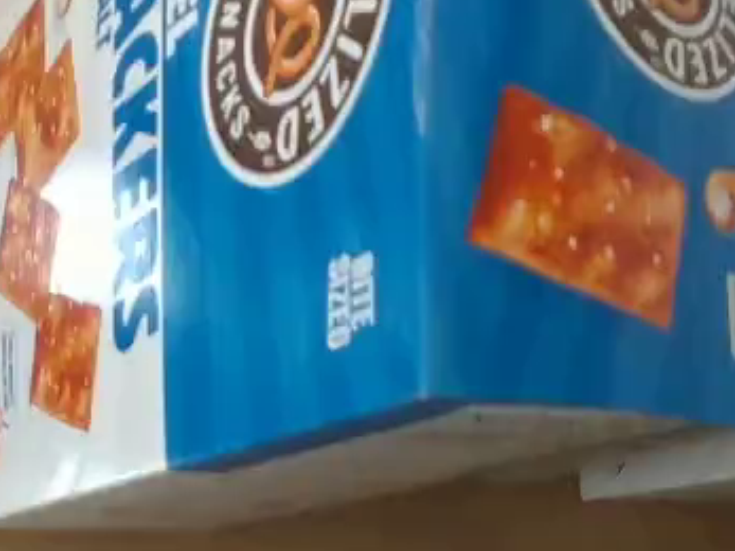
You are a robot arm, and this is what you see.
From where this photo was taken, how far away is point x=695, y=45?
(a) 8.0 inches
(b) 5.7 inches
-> a
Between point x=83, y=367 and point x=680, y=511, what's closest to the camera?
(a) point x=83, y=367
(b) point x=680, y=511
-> a
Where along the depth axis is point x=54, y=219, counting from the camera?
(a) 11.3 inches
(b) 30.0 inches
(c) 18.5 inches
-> a
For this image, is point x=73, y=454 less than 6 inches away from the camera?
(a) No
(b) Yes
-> a
